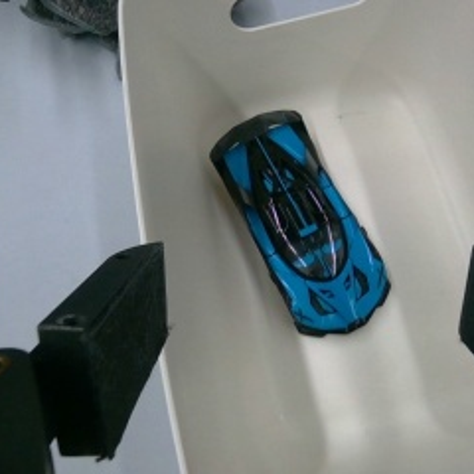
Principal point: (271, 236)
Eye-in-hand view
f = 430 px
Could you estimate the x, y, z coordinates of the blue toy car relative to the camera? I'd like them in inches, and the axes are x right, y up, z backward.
[1.3, -0.7, -10.5]
